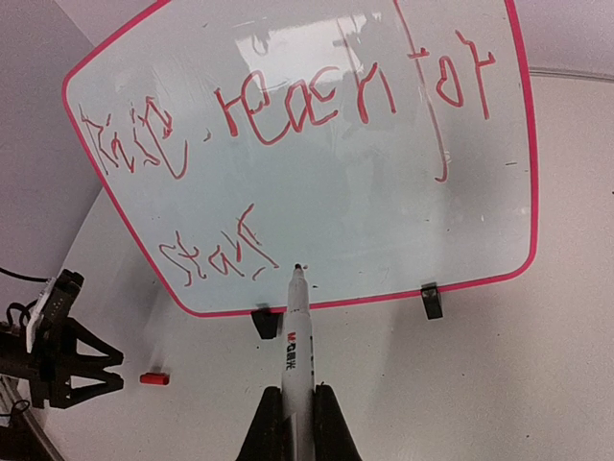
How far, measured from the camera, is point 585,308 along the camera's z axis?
0.679 ft

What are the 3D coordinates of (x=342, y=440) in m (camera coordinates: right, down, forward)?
(0.009, 0.048, 0.065)

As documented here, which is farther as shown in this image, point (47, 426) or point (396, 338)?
point (47, 426)

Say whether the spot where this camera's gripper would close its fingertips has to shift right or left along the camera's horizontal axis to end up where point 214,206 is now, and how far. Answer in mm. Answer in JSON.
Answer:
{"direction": "left", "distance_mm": 71}

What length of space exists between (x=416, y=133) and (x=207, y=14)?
152mm

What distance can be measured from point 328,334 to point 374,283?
73 mm

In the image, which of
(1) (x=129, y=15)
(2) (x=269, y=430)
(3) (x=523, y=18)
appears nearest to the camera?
(2) (x=269, y=430)

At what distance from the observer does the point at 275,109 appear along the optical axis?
0.665 feet

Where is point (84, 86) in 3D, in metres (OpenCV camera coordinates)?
(-0.181, -0.121, 0.220)

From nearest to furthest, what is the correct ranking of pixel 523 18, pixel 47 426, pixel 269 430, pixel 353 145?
1. pixel 269 430
2. pixel 353 145
3. pixel 523 18
4. pixel 47 426

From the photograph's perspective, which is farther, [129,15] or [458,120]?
[129,15]

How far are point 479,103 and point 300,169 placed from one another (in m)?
0.12

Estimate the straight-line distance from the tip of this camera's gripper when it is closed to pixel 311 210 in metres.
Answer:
0.16

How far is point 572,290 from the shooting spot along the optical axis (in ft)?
0.72

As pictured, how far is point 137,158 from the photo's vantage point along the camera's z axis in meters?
0.25

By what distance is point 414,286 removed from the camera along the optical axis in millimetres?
258

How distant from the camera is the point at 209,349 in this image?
343 mm

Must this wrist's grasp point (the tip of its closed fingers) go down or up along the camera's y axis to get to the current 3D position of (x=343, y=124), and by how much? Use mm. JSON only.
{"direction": "up", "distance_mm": 118}

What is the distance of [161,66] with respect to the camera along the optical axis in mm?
200

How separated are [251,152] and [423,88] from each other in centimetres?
12.1

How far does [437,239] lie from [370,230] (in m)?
0.05

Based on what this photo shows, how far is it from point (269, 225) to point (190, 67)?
0.430 ft

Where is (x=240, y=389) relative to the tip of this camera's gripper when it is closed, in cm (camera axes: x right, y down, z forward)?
(-6.3, 10.8, 21.1)

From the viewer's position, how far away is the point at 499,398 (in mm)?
209

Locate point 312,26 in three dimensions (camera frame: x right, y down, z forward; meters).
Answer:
(0.007, -0.119, 0.168)

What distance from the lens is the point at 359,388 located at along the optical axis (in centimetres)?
26.3

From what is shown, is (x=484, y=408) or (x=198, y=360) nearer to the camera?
(x=484, y=408)
